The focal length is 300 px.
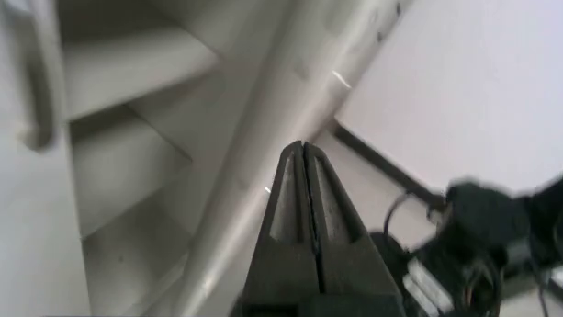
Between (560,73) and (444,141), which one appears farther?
(444,141)

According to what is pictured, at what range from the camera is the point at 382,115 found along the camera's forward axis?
111.5 centimetres

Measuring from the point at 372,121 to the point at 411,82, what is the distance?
200mm

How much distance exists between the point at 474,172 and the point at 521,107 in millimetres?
249

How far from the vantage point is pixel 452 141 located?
1.032m

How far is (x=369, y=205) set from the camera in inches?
42.17

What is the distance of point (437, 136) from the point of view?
1050 millimetres

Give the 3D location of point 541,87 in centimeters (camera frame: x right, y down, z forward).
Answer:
(74.3, -20.2, 85.2)

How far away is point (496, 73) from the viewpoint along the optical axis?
2.923 feet

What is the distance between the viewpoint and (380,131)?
1143mm

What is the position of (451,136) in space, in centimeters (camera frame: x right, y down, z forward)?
(58.4, -7.6, 102.8)

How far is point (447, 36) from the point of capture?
0.904m

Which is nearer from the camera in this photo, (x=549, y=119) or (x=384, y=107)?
(x=549, y=119)

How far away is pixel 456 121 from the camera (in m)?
0.999

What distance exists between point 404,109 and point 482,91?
0.774 ft

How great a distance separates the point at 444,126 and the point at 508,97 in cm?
19.1
